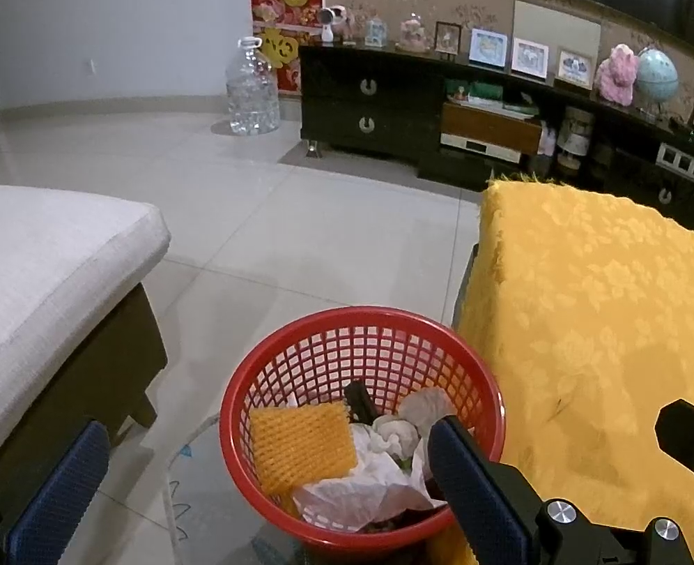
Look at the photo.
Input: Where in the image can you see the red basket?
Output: column 363, row 325
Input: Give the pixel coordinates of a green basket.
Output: I can't spot any green basket.
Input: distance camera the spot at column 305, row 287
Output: 101.8cm
